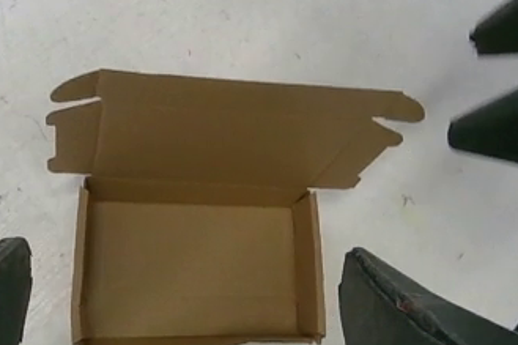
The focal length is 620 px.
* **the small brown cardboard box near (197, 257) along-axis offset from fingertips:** 11.0 cm
